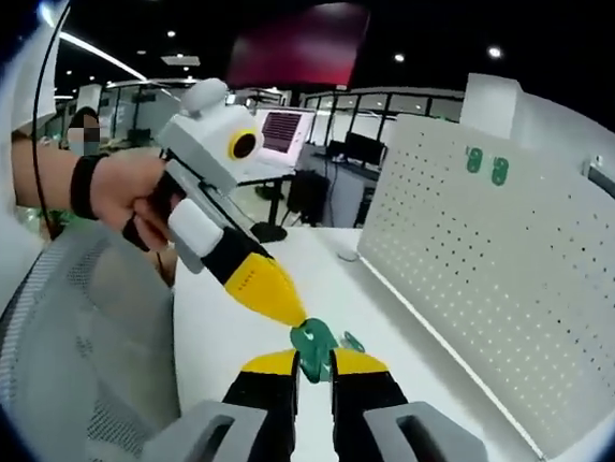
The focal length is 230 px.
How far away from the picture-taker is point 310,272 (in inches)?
18.41

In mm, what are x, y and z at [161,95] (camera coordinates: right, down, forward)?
(-3949, -3735, 4369)

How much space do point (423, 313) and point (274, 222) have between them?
0.750 metres

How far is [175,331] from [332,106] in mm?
5920

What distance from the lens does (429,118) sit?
1.195 ft

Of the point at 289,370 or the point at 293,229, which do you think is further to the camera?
the point at 293,229

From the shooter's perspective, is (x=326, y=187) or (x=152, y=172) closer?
(x=152, y=172)

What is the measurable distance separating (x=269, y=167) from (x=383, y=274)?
556 millimetres

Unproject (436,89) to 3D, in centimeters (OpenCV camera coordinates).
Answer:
(221.4, -253.1, 294.0)

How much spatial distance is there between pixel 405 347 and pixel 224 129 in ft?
1.267

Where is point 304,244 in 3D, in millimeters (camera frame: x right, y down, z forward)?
(-8, 34, 575)

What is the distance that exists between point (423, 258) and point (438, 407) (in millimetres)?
274

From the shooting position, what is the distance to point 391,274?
47.0 cm

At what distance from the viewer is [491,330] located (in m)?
0.249

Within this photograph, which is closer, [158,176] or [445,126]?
[158,176]

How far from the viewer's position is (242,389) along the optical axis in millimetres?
65

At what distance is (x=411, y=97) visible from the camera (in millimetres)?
3495

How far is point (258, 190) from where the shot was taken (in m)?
3.470

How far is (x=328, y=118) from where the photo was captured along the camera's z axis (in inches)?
206.89

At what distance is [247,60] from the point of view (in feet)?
2.230

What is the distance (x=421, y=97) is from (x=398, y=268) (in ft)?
14.026

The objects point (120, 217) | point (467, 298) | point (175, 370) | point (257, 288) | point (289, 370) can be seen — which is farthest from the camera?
point (467, 298)

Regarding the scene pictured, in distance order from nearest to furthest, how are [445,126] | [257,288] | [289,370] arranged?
[289,370] < [257,288] < [445,126]
